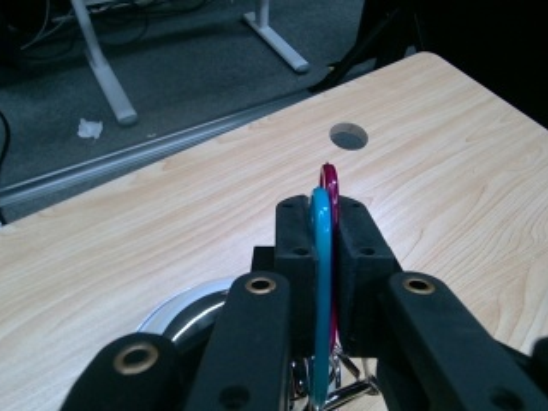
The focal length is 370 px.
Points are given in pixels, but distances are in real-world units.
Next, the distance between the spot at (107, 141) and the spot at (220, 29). 0.81 metres
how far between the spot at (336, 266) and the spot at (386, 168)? 0.37 metres
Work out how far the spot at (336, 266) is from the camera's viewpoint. 0.09 metres
